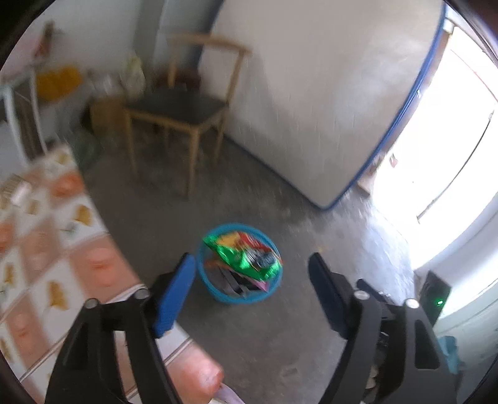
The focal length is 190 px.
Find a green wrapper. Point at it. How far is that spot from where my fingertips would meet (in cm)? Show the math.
Where the fingertips would meet: at (248, 259), depth ~ 13.1 cm
Green wrapper: at (241, 261), depth ~ 49.7 cm
Forward = object depth - fingertip depth = 49.7 - 13.1 = 36.6 cm
Right of the fingertips ~ -2.0 cm
Down from the fingertips ~ 10.4 cm
Distance = sqrt(forward**2 + right**2 + down**2) = sqrt(36.6**2 + (-2.0)**2 + 10.4**2) = 38.1 cm
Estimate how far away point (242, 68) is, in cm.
97.0
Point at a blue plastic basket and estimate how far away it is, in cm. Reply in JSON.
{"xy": [256, 296], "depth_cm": 48.8}
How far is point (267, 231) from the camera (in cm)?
90.2
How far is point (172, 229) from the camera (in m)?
0.758
